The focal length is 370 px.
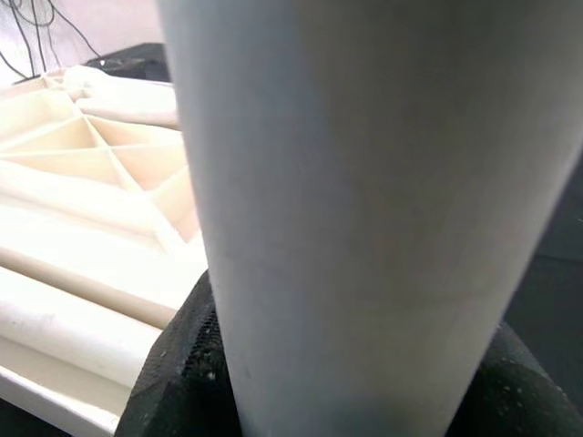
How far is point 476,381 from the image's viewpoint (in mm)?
60

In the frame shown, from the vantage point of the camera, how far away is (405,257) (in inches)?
1.86

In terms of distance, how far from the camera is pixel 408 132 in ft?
0.134

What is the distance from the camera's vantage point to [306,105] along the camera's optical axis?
4.2 centimetres

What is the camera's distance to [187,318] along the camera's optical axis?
6.7cm

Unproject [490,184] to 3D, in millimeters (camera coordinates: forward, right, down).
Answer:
(44, 24, -4)

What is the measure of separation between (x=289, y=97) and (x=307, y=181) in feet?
0.033

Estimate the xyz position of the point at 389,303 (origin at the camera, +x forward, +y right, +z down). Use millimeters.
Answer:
(51, 14, 12)

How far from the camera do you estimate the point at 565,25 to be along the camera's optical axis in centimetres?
3.7

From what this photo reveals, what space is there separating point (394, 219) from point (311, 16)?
0.025 metres

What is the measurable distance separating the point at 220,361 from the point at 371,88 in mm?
47

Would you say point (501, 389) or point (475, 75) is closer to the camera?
point (475, 75)

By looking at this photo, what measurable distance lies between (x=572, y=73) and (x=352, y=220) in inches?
1.11

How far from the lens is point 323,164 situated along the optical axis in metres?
0.044

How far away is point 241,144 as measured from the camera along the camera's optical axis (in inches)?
1.83

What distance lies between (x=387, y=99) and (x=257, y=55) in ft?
0.050

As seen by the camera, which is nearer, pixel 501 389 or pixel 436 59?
pixel 436 59

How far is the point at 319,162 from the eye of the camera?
0.044m

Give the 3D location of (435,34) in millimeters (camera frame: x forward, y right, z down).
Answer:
(37, 15, -18)
